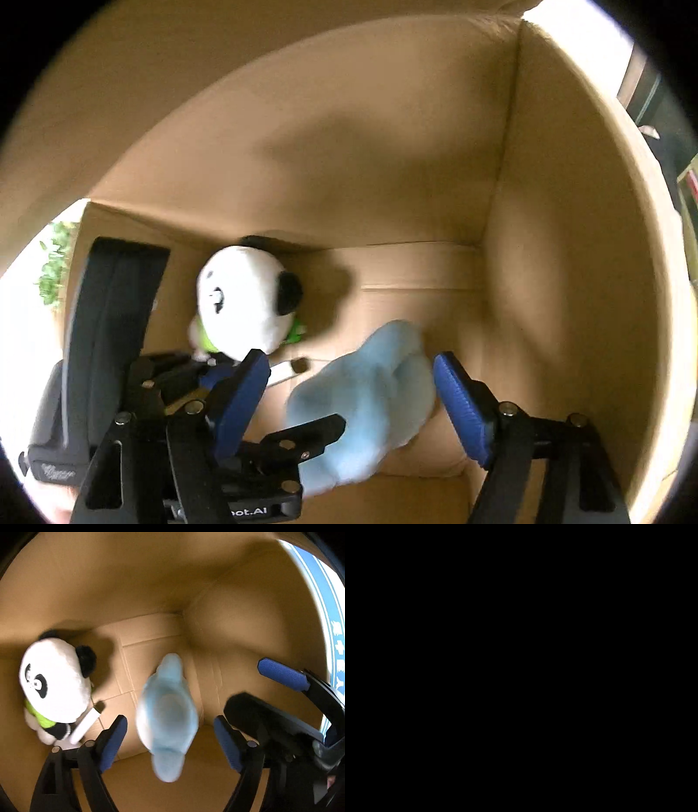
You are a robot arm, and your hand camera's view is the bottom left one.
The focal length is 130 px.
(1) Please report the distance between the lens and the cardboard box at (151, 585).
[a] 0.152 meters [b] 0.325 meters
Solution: a
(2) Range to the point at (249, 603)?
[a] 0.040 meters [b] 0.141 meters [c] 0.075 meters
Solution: b
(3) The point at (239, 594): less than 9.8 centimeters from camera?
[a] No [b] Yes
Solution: a
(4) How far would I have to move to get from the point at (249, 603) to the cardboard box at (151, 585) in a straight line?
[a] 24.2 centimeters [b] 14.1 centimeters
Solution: b
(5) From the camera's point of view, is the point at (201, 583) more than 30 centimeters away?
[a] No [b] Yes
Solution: a
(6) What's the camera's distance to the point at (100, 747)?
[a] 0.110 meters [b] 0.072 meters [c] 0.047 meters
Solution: b
